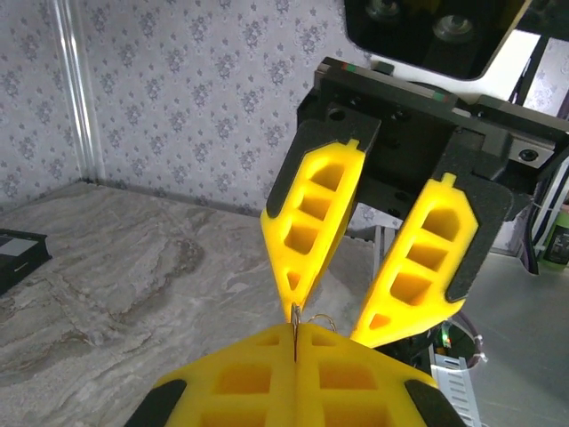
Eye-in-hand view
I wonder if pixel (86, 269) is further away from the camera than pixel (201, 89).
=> nope
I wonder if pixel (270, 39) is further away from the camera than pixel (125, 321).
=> yep
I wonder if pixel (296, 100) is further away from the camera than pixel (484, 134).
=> yep
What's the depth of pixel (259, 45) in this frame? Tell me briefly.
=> It's roughly 0.690 meters from the lens.
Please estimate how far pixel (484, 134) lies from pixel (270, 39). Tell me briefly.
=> approx 0.651 meters
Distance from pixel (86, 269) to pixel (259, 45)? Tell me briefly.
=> Straight line: 0.516 meters.
